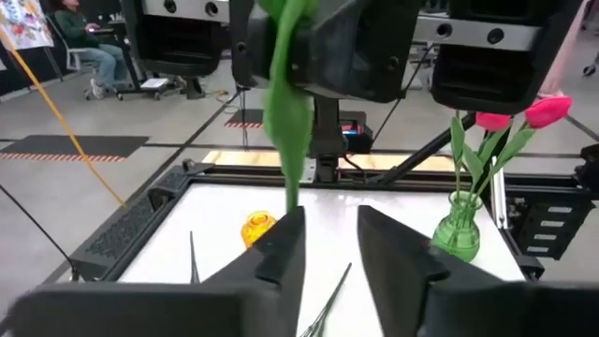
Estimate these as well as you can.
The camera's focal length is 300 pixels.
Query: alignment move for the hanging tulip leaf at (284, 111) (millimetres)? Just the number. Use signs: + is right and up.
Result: [-14, 43]
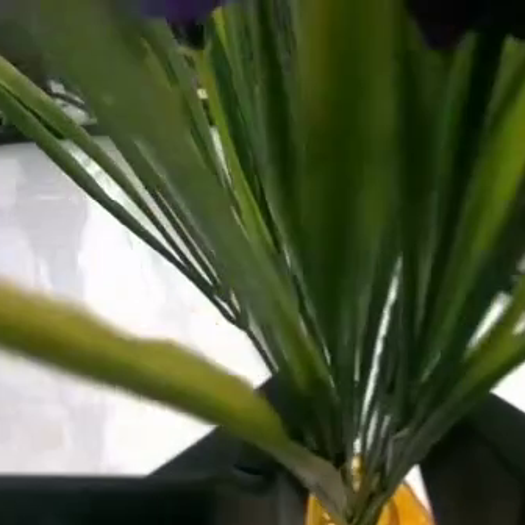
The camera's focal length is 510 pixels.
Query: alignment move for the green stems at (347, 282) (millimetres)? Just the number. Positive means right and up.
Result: [-6, 30]
